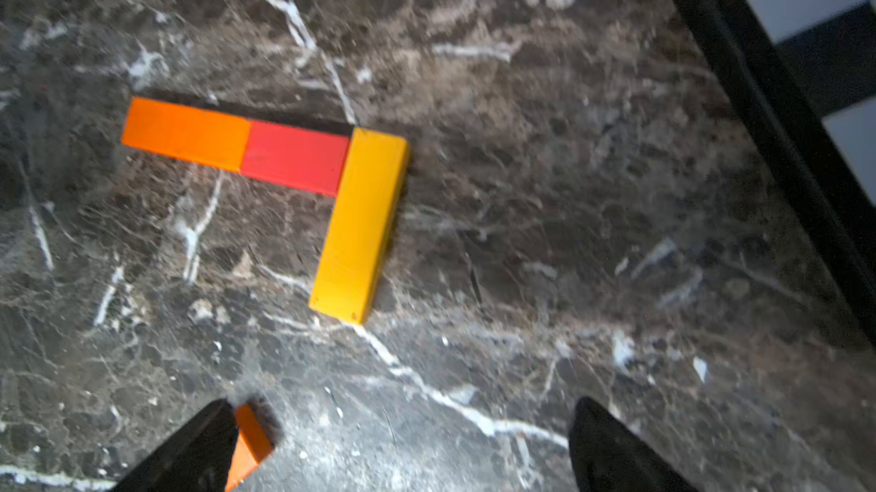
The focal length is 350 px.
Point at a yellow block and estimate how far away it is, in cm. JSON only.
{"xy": [372, 178], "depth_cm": 17.7}
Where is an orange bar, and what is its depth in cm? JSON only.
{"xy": [180, 131], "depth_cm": 20.6}
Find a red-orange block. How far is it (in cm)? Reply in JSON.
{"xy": [293, 157], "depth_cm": 18.8}
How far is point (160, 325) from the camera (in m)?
0.21
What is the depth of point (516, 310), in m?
0.17
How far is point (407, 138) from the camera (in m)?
0.19
